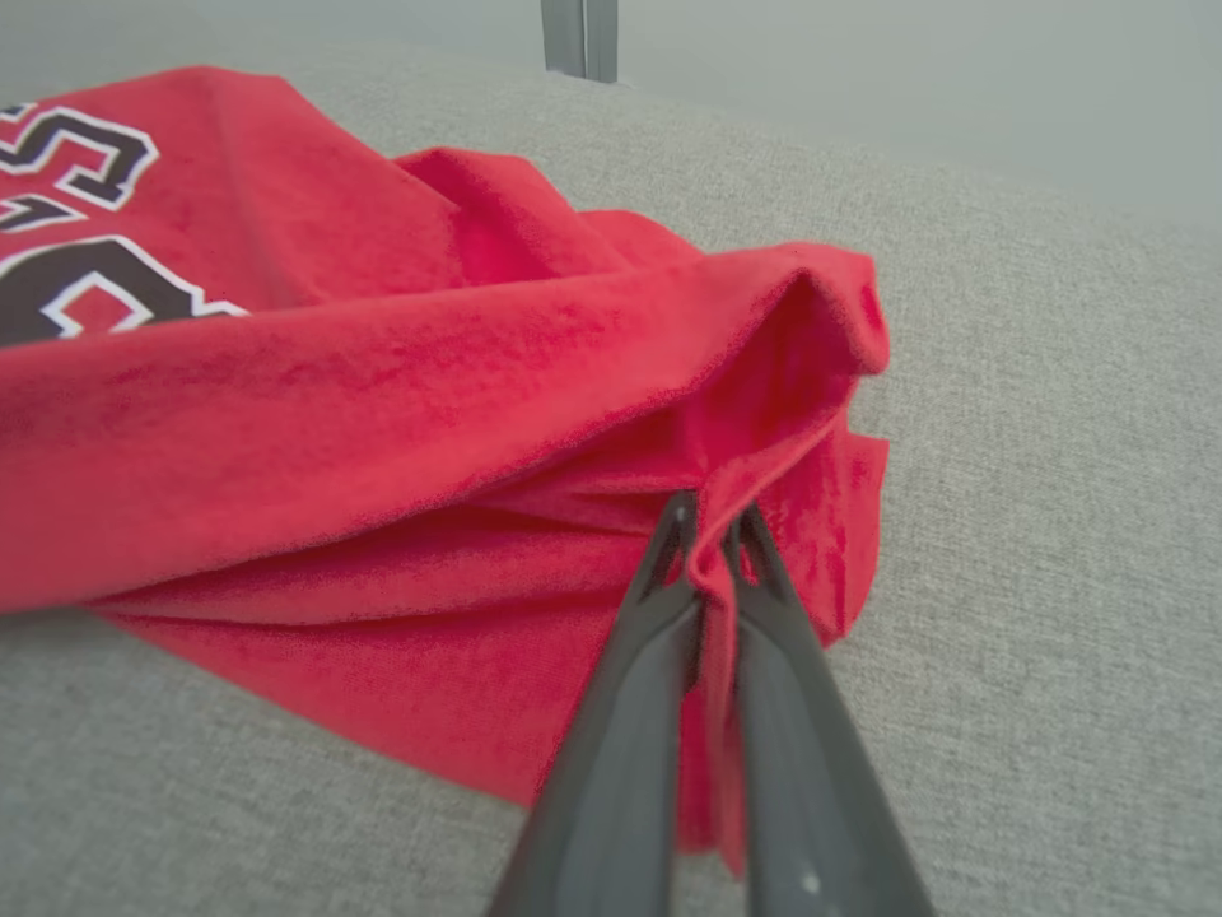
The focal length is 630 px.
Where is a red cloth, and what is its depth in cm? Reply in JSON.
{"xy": [406, 383], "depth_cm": 11.2}
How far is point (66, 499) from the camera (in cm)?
10.6
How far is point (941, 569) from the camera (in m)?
0.15
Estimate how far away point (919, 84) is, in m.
0.54
